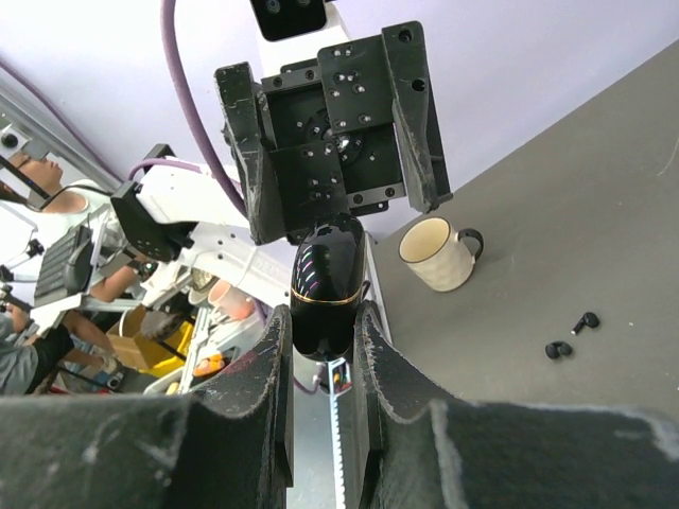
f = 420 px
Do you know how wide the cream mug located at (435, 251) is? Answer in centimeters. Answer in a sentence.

To grasp the cream mug located at (435, 251), the gripper must open about 11.0 centimeters.

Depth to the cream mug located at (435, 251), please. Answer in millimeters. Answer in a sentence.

From where the picture was taken, the cream mug located at (435, 251) is about 592 millimeters away.

